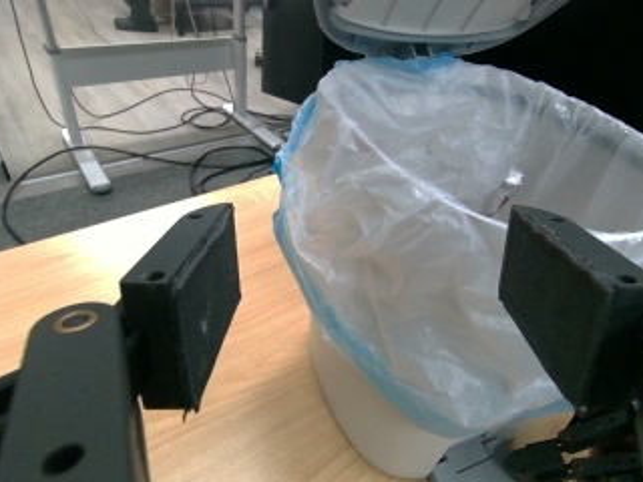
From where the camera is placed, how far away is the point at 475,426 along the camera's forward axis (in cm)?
20.7

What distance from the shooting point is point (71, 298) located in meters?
0.425

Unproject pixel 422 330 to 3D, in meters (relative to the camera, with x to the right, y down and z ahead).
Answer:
(0.047, 0.042, 0.201)

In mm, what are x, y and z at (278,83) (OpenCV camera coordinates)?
(-210, -777, 2159)

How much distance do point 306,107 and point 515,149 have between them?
161 mm

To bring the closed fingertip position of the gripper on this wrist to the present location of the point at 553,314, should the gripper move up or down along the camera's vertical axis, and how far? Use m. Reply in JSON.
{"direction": "down", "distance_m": 0.019}

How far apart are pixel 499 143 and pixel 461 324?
187 mm

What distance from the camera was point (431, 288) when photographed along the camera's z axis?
0.185 meters

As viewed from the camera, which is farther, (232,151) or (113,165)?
(232,151)

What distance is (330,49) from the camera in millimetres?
1759

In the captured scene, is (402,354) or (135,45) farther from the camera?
(135,45)

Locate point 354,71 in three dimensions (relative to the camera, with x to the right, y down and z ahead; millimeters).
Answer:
(22, -112, 287)

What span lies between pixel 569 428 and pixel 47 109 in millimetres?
2402

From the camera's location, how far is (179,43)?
1835mm

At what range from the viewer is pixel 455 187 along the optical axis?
1.077ft

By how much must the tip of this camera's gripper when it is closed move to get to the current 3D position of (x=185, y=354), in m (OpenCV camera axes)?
(-0.034, 0.025, -0.029)

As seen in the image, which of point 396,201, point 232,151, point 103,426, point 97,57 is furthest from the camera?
point 232,151

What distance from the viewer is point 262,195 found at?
59.2 cm

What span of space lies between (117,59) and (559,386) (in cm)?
198.0

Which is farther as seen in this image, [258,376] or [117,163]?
[117,163]

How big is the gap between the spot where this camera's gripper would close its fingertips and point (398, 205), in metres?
0.081

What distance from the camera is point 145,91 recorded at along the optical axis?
2.344 m

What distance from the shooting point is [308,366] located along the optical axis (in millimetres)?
390

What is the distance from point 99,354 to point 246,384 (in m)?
0.324

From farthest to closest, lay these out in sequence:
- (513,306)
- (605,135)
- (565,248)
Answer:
1. (605,135)
2. (513,306)
3. (565,248)

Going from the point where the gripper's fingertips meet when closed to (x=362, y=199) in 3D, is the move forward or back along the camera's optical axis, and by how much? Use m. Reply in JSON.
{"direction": "forward", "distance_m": 0.091}

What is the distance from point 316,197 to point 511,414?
0.474 feet
